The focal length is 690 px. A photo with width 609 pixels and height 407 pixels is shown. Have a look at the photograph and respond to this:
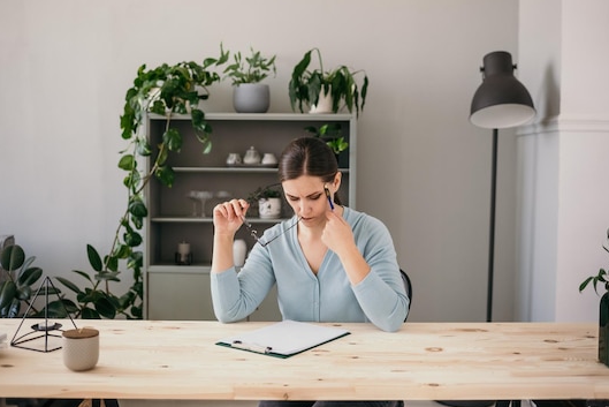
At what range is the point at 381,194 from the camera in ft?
13.6

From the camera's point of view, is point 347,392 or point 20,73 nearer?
point 347,392

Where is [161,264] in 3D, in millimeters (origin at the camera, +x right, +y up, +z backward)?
(-819, -350, -3969)

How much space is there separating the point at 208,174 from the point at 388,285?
220 cm

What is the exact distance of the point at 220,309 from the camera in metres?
2.13

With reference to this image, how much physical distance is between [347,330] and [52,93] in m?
2.83

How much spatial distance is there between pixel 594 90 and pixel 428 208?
122cm

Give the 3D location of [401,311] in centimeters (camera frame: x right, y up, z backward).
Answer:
(28, -32, -201)

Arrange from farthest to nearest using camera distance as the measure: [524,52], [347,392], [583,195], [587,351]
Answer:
[524,52] > [583,195] > [587,351] > [347,392]

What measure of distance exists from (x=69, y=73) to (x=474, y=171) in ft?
8.17

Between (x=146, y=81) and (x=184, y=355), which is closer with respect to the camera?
(x=184, y=355)

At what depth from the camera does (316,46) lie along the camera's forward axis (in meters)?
4.07

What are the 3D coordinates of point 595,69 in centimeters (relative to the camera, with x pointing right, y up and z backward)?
(140, 64, -328)

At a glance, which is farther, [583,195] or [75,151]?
[75,151]

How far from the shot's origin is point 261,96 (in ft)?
12.5

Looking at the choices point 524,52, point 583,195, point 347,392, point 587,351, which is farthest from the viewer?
point 524,52

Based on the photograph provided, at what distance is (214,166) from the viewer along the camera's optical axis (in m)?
4.10

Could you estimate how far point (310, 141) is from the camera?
2.22 metres

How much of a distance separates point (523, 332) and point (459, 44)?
8.02 feet

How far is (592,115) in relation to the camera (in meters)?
3.28

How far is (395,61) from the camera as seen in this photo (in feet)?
13.4

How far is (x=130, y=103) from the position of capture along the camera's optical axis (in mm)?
3792

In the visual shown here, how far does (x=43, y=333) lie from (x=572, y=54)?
8.63 ft
